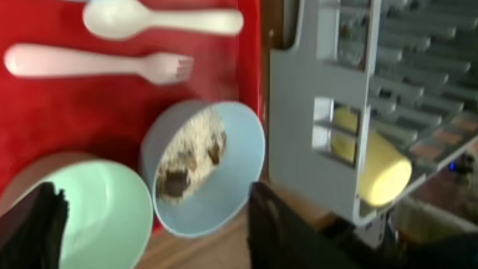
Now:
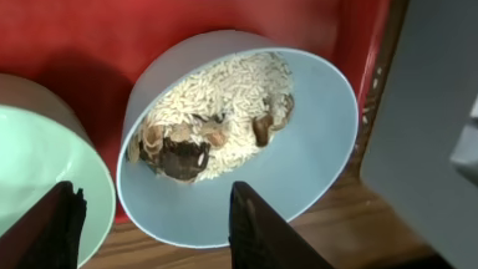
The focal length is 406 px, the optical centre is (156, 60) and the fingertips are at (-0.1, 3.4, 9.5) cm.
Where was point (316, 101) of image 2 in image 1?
[238, 131]
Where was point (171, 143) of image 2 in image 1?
[170, 173]
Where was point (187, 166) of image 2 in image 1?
[181, 185]
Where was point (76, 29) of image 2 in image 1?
[105, 117]
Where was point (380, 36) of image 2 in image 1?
[260, 88]
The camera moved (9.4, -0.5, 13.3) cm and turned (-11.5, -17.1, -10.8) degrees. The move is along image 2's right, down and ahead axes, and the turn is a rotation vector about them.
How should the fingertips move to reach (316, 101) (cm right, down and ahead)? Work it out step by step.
Match in image 1: (238, 131)
Lens distortion: small
With the camera's turn undone = (238, 131) rotated by (11.5, 17.1, 10.8) degrees = (364, 79)
Shift in x = 364 - 316 = 48 px
Pixels from centre = 364 - 156 = 208 px
Depth = (focal length * move right - pixels from centre * move ahead) / shift = (406 * 9.4 - 208 * 13.3) / 48 = (3816.4 - 2766.4) / 48 = 1050 / 48 = 21.9 cm
Right of the camera = (x - centre x) * depth / focal length = (316 - 156) * 21.9 / 406 = 8.6 cm
Down from the camera = (y - centre y) * depth / focal length = (101 - 60) * 21.9 / 406 = 2.2 cm
Offset = (right, down, depth) - fingertips = (8.6, 2.2, 21.9) - (-0.1, 3.4, 9.5) = (8.7, -1.2, 12.4) cm
Would closing now pinch that exact spot? no
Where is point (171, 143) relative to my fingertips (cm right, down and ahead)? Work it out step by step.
Match in image 1: (170, 173)
Lens distortion: small
With the camera's turn undone = (170, 173) rotated by (11.5, 17.1, 10.8) degrees = (279, 104)
Shift in x = 279 - 171 = 108 px
Pixels from centre = 279 - 156 = 123 px
Depth = (focal length * move right - pixels from centre * move ahead) / shift = (406 * 9.4 - 123 * 13.3) / 108 = (3816.4 - 1635.9) / 108 = 2180.5 / 108 = 20.2 cm
Right of the camera = (x - centre x) * depth / focal length = (171 - 156) * 20.2 / 406 = 0.7 cm
Down from the camera = (y - centre y) * depth / focal length = (143 - 60) * 20.2 / 406 = 4.1 cm
Offset = (right, down, depth) - fingertips = (0.7, 4.1, 20.2) - (-0.1, 3.4, 9.5) = (0.8, 0.7, 10.7) cm
Would closing now pinch that exact spot? no
